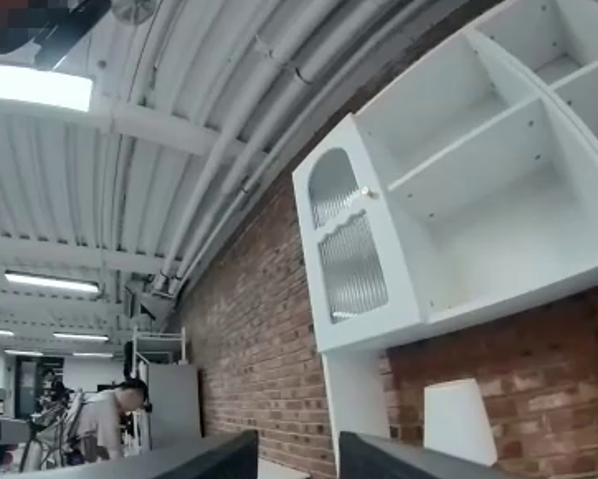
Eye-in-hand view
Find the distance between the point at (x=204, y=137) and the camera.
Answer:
1.748 m
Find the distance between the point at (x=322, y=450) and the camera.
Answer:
0.830 m
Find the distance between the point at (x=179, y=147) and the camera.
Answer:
1.697 m
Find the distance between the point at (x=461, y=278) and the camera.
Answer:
0.611 m
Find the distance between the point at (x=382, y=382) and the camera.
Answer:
0.750 m
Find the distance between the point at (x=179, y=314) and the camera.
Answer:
3.486 m
